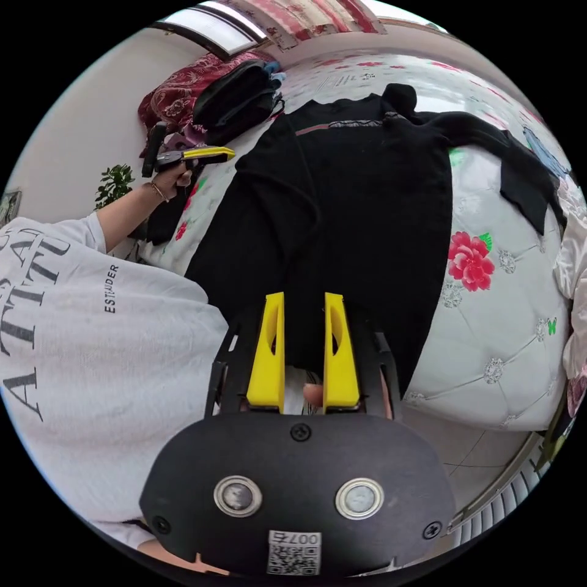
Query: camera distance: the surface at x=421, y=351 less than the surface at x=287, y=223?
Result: yes
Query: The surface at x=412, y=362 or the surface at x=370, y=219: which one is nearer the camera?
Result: the surface at x=412, y=362
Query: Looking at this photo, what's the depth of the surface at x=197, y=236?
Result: 49.5 centimeters
